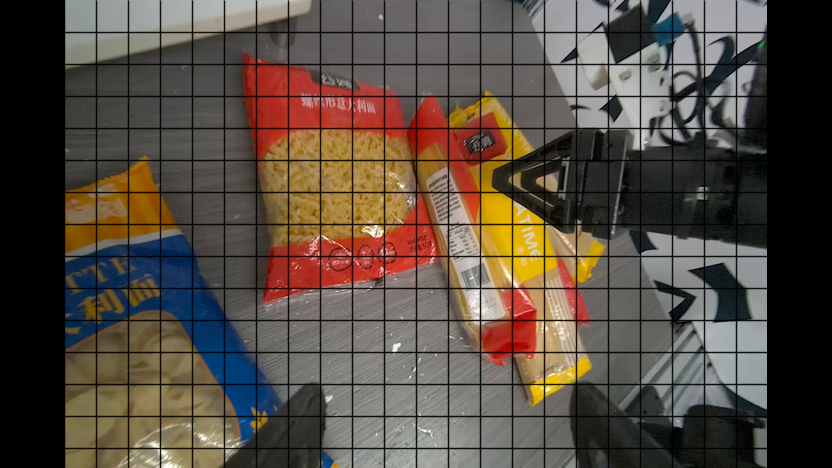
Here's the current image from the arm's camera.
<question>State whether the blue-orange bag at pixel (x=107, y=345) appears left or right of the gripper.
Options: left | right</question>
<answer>left</answer>
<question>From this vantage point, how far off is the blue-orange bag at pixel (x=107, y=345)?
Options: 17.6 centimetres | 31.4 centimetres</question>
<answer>17.6 centimetres</answer>
